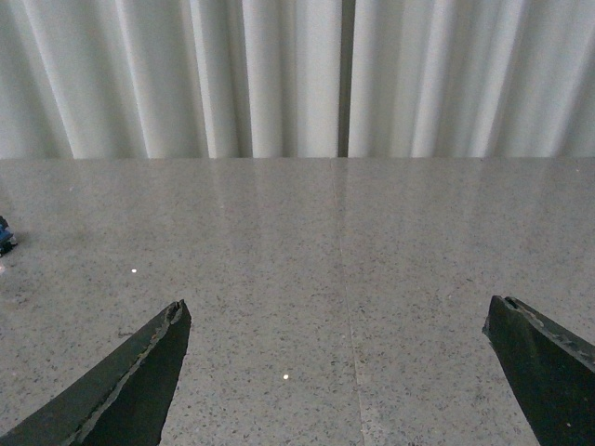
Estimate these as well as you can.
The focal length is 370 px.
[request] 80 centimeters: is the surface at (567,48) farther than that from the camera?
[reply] Nope
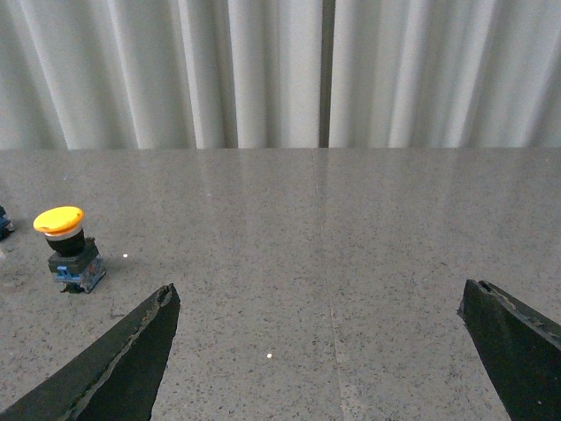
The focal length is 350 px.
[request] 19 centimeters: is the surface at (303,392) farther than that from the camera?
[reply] Yep
